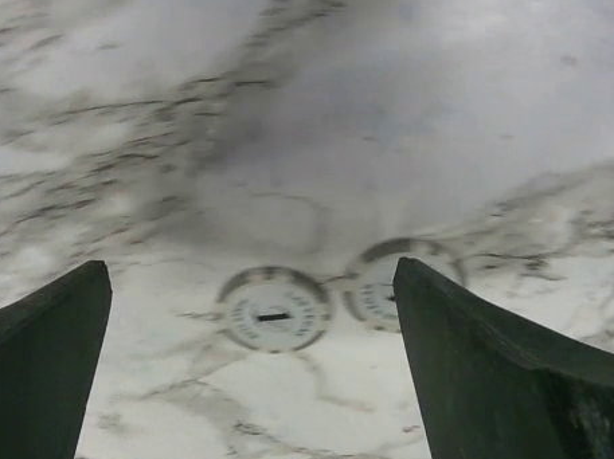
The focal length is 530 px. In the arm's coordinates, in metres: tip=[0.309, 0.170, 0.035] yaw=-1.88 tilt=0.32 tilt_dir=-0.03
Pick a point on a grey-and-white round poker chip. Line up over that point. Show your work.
Grey-and-white round poker chip: at (274, 308)
Spot straight below the gripper: (259, 231)
Gap right in the picture ≈ 0.005 m
Gap up in the picture ≈ -0.034 m
Picture right, in the arm's axes = (cos(yaw), sin(yaw)) = (cos(-1.88), sin(-1.88)) = (-0.304, -0.953)
Picture up, in the arm's axes = (-sin(yaw), cos(yaw)) = (0.953, -0.304)
Move = gap right × picture right + gap up × picture up = 0.005 × (-0.304, -0.953) + (-0.034) × (0.953, -0.304) = (-0.034, 0.006) m
New position = tip + move = (0.309, 0.170) + (-0.034, 0.006) = (0.275, 0.176) m
Length of the move = √((-0.034)² + 0.006²) = 0.035 m
Lined up before moving (within 0.02 m)? 0.035 ≥ 0.02, so no
